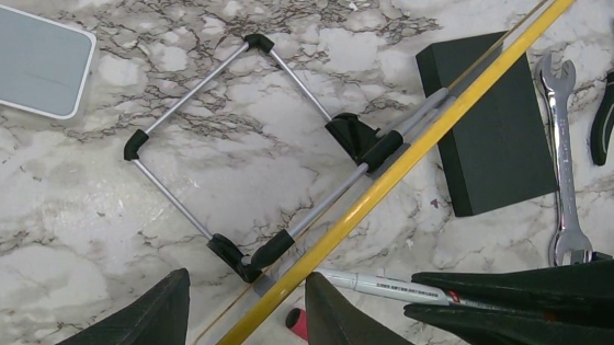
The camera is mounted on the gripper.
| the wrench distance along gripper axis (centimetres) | 18 |
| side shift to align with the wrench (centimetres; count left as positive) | -31 |
